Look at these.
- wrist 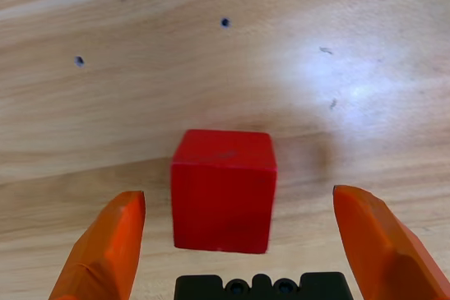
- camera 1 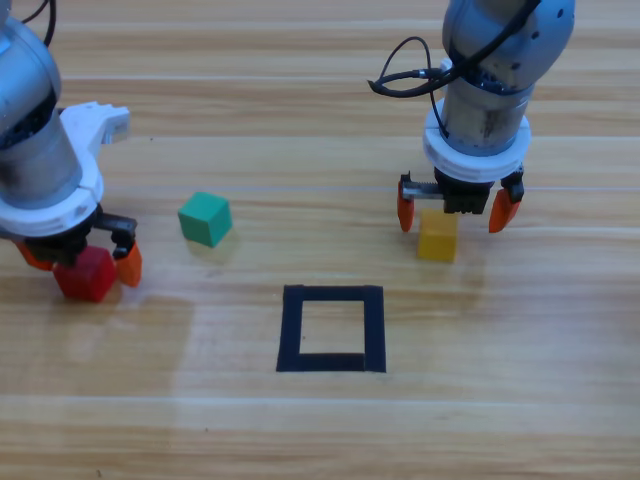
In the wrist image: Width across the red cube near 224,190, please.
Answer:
3.8 cm.
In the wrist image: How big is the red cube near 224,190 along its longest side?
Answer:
5.4 cm.
